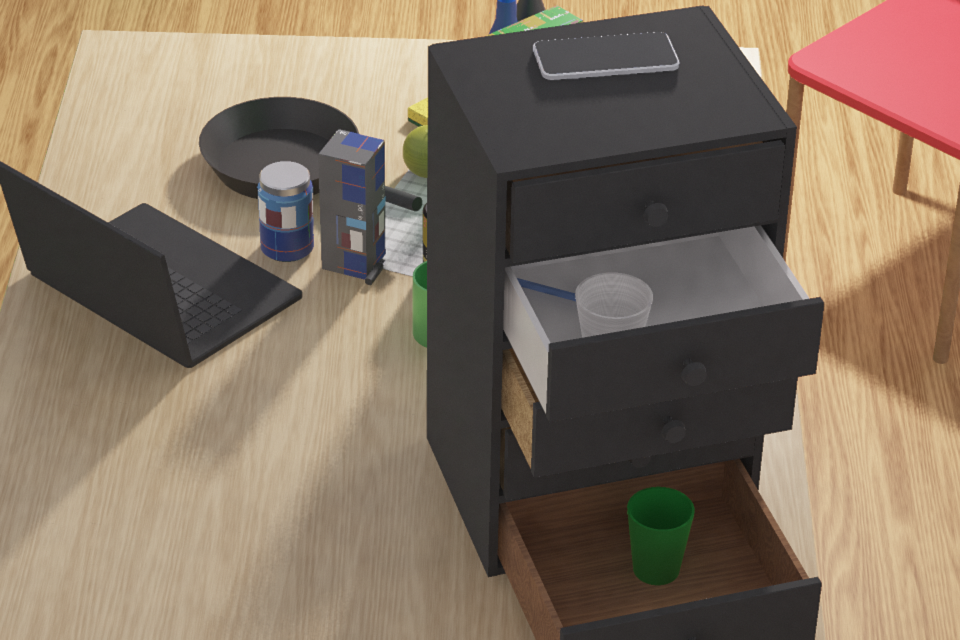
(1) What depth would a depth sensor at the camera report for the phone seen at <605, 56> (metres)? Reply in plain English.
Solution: Roughly 2.97 m.
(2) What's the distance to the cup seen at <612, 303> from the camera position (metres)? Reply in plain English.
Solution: Roughly 2.92 m.
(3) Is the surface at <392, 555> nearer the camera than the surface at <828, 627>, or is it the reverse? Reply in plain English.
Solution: The surface at <392, 555>.
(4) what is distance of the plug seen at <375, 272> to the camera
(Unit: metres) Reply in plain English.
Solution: About 3.63 m.
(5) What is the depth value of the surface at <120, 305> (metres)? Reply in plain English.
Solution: Around 3.49 m.
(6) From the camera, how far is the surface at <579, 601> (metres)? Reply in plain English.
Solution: The camera is 3.10 m from the surface at <579, 601>.
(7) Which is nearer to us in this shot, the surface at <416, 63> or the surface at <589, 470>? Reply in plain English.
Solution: The surface at <589, 470> is the nearer one.
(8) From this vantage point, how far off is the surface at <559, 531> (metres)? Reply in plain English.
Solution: 3.20 m.
